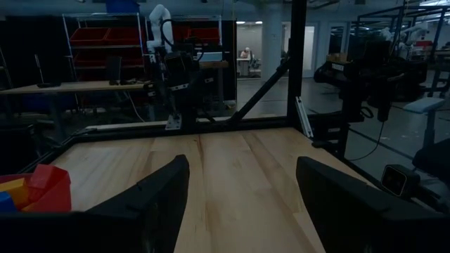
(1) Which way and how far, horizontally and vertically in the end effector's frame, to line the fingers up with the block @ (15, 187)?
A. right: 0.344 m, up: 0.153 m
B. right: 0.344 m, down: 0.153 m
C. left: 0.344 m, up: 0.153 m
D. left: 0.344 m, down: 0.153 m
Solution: D
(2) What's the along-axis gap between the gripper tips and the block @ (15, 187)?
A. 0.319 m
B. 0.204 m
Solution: B
